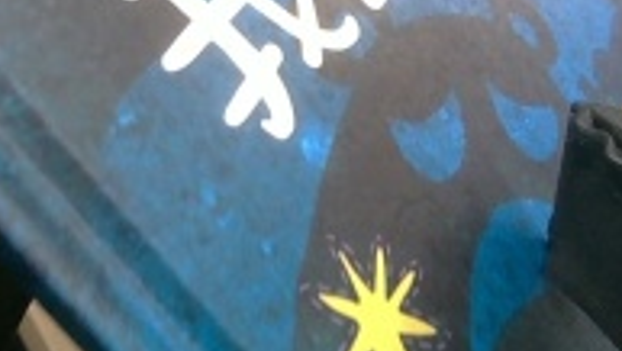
For point column 56, row 53 versus point column 472, row 123, the deeper object is point column 472, row 123.
For point column 278, row 185 versus point column 543, row 120, the deeper object is point column 543, row 120.
The range from the camera to point column 72, row 1 is 7cm.
